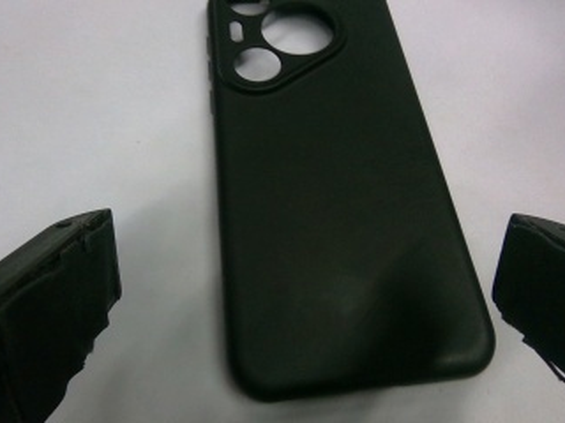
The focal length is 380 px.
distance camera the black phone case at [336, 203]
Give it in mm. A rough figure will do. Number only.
123

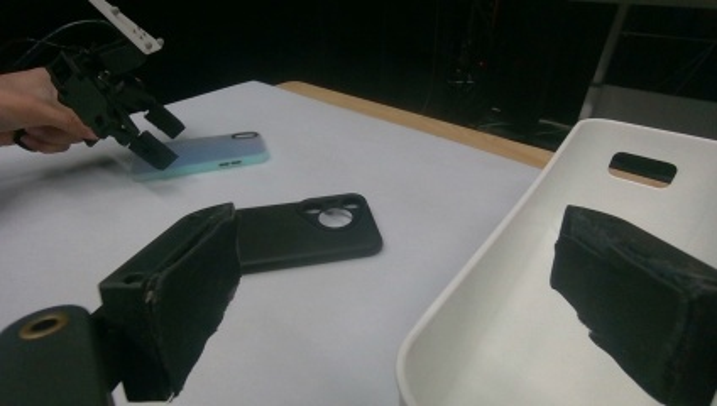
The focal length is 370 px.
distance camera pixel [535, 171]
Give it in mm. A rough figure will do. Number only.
402

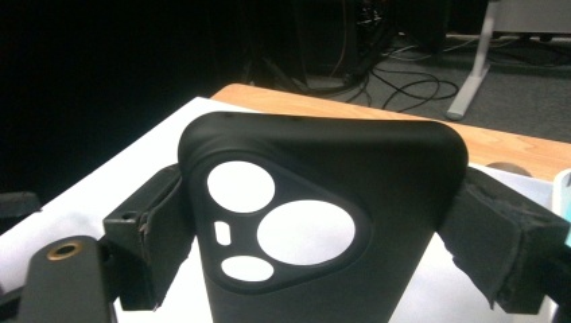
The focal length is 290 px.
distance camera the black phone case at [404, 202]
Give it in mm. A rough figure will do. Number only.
81

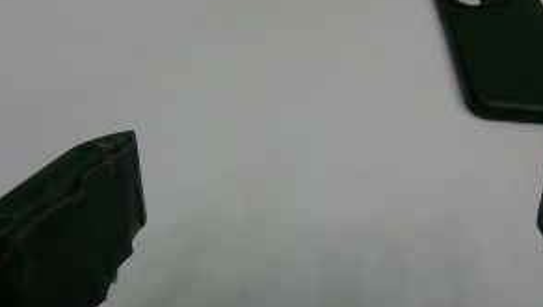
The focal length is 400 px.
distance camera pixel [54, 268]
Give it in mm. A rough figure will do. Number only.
66

